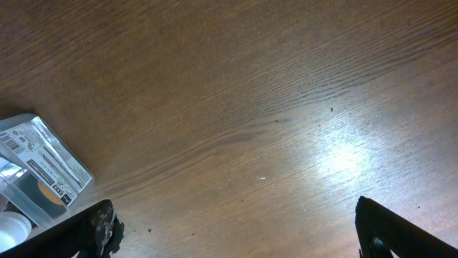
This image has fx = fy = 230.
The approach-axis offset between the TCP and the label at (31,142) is 12.8 cm.
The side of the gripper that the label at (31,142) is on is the left.
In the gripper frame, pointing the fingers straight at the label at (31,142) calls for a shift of 19.5 cm to the left and 3.6 cm down.
